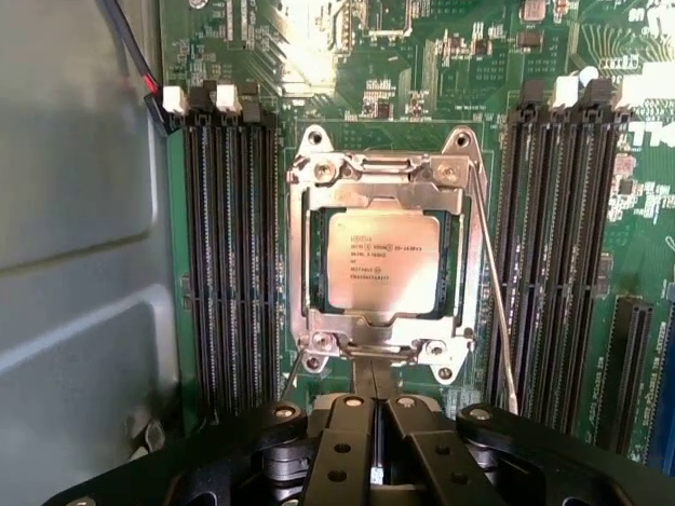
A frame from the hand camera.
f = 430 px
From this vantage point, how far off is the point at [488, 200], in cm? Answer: 16.2 centimetres
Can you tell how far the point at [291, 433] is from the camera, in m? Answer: 0.100 metres
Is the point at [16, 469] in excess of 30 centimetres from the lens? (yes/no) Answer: no
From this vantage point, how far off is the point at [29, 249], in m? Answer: 0.115 metres
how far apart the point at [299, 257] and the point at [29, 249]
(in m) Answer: 0.091 metres
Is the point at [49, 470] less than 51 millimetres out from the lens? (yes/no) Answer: no
